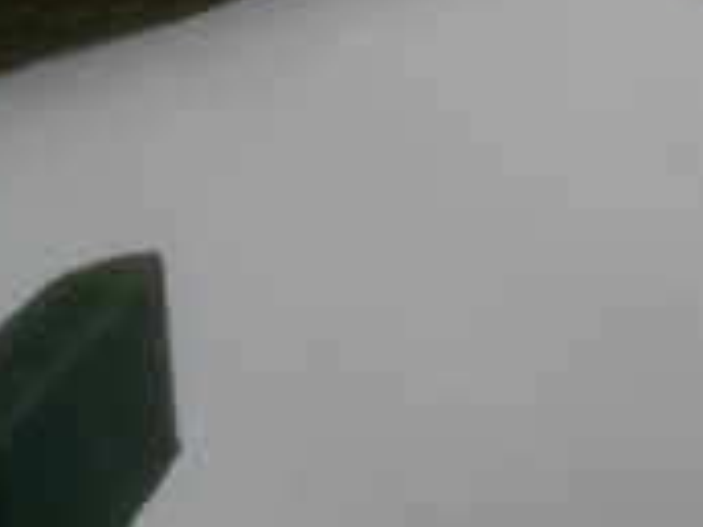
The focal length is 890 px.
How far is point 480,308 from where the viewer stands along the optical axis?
273 mm

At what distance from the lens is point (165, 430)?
0.325 ft

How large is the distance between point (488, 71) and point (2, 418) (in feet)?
1.12

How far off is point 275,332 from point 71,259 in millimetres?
76

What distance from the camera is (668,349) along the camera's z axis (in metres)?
0.26

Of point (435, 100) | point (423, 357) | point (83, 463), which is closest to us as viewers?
point (83, 463)

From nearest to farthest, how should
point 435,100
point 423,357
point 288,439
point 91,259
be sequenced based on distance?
point 288,439 < point 423,357 < point 91,259 < point 435,100

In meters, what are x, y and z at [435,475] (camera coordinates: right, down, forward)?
(0.022, 0.054, 0.227)

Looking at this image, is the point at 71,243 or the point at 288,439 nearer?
the point at 288,439

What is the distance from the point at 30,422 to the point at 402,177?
0.26m

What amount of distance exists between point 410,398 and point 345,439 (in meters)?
0.02

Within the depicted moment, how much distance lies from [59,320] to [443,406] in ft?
0.56

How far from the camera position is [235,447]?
235 mm

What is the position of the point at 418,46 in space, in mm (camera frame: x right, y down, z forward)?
(32, -99, 404)

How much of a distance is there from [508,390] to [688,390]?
5.1 centimetres

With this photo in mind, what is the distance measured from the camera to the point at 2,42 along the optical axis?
0.38 m

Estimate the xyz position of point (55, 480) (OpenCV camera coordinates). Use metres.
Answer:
(-0.024, 0.018, 0.075)

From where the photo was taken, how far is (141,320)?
0.09 metres

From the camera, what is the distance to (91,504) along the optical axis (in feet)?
0.27

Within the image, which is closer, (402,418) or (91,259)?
(402,418)

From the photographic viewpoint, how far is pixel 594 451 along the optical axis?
0.23 metres

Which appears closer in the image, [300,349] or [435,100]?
[300,349]

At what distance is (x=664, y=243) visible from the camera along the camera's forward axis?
0.970ft
